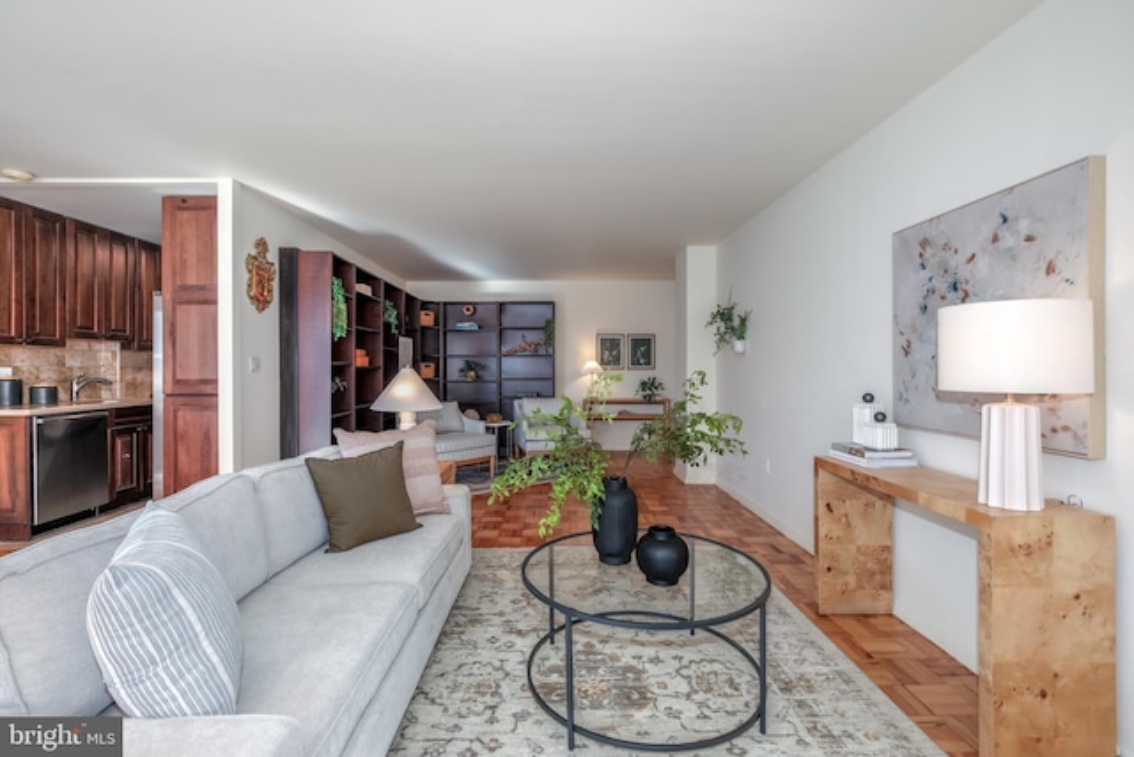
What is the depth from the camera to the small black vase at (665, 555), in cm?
184.8
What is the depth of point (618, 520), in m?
1.984
